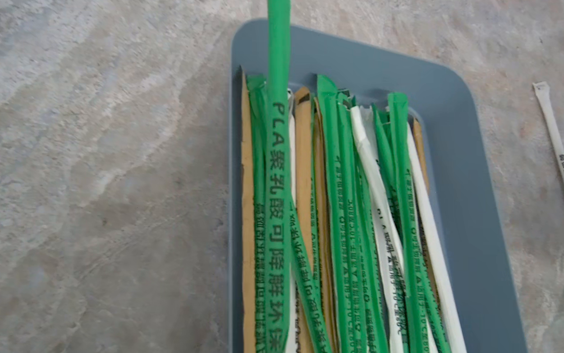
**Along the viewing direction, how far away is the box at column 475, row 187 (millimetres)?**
223 mm

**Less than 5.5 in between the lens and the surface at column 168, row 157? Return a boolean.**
false

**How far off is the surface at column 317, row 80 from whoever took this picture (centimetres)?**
21.4 cm

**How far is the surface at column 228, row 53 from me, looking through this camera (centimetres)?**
22.0 cm

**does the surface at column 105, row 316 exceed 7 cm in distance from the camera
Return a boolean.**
true

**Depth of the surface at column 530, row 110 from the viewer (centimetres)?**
34.0 cm

